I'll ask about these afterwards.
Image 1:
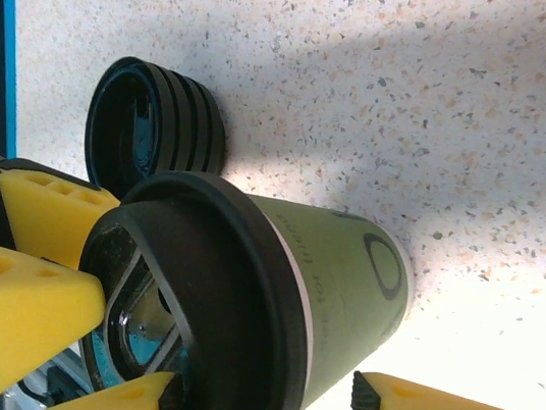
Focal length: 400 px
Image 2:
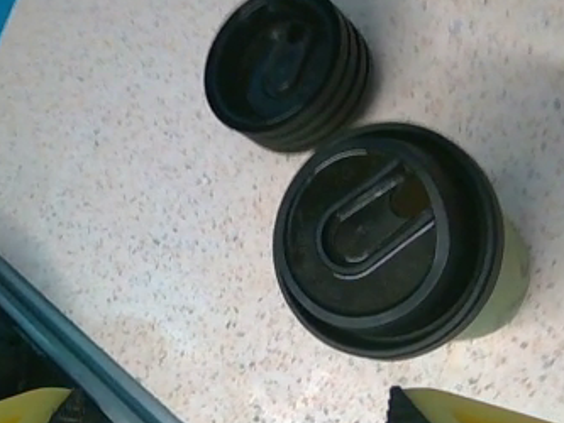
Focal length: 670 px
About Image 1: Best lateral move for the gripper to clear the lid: right.
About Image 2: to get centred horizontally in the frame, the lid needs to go left.
